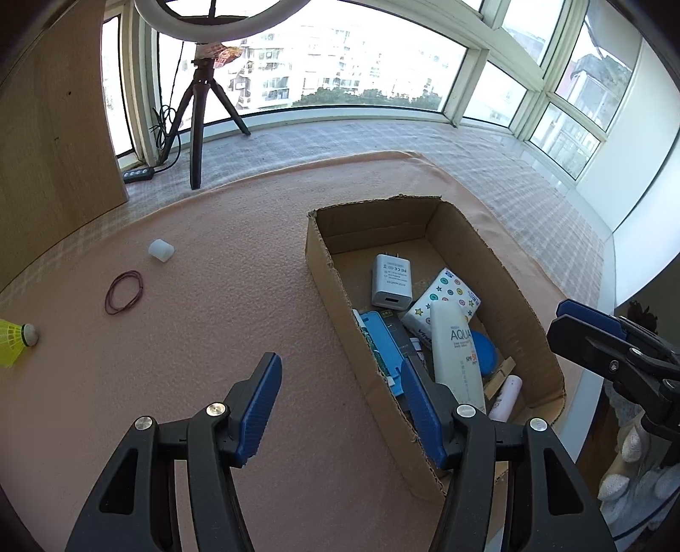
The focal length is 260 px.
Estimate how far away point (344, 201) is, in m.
0.338
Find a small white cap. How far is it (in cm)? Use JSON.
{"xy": [162, 250], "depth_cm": 23.4}
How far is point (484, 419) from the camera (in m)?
0.069
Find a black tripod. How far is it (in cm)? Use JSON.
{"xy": [200, 111], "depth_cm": 26.1}
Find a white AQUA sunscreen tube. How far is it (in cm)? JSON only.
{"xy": [456, 353], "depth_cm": 18.4}
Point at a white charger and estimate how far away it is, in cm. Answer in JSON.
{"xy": [392, 285], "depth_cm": 23.1}
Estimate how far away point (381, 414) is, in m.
0.174
